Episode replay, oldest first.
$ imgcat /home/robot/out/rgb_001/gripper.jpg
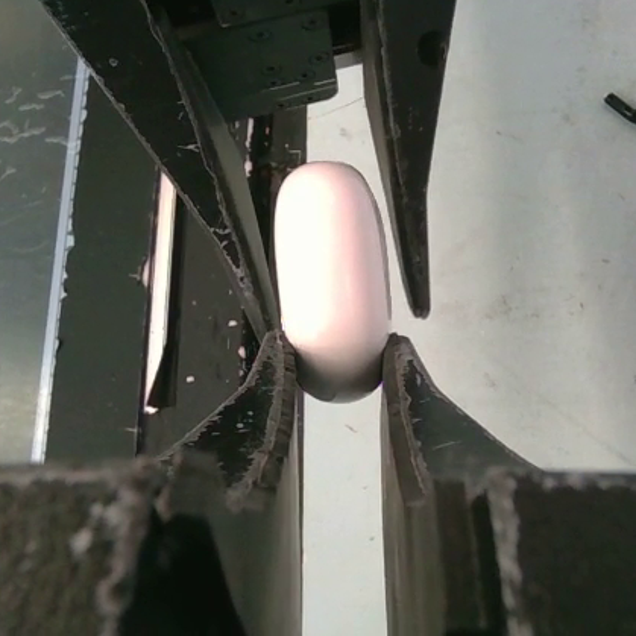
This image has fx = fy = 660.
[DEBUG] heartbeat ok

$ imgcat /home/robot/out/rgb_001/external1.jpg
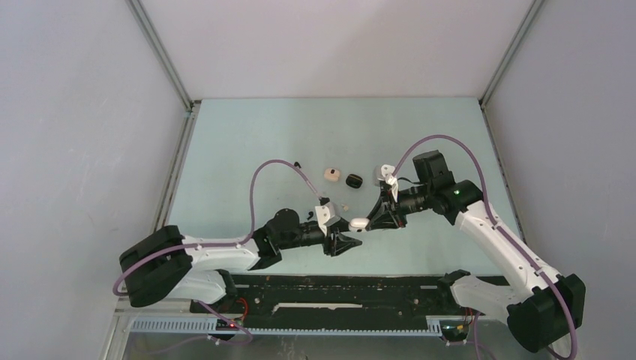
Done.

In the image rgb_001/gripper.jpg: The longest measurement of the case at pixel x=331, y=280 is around fifty-two millimetres.
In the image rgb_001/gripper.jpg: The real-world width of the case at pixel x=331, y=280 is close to twenty-three millimetres.
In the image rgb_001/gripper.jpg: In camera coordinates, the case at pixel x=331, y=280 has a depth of one hundred thirty-two millimetres.
